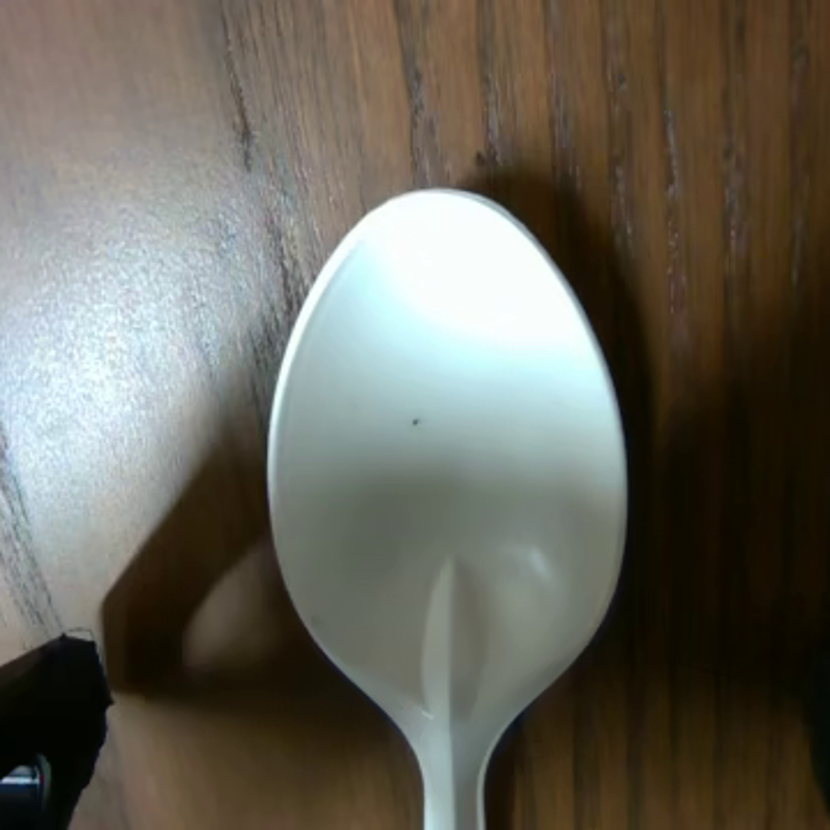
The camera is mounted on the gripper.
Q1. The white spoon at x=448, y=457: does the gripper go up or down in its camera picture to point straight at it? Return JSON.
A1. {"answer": "up"}

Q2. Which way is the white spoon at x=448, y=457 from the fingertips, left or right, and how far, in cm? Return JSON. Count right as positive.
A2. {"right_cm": 0.1}

